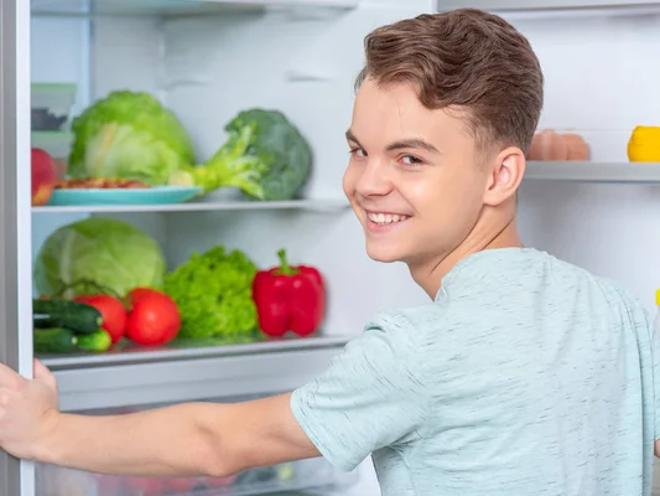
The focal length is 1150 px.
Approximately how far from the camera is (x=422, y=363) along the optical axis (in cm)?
123

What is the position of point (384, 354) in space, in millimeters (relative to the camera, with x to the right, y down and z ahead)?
(59, 115, 1248)

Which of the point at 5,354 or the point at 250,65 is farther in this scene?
the point at 250,65

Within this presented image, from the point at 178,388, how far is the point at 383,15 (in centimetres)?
83

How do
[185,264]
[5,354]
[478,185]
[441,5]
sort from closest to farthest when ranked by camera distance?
1. [478,185]
2. [5,354]
3. [441,5]
4. [185,264]

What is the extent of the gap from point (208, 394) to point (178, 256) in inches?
22.9

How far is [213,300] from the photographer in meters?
2.37

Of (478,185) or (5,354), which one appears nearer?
(478,185)

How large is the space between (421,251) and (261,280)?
108 cm

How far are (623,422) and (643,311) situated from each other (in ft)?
0.47

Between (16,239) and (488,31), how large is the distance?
0.79m

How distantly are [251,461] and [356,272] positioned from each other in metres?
1.08

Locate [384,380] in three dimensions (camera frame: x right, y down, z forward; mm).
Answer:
(59, 143, 1245)

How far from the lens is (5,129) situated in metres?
1.71

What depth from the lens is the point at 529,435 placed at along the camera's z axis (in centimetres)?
127

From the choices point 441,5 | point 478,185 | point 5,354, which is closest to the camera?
point 478,185

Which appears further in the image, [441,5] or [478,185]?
[441,5]

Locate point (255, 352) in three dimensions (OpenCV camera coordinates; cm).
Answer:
(-15, 21, 231)

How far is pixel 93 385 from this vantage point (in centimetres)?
204

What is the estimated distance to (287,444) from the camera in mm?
1332

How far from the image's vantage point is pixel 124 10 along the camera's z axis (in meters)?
2.51

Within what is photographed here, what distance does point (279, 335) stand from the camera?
2.42m

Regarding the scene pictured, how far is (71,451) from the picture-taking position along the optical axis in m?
1.53
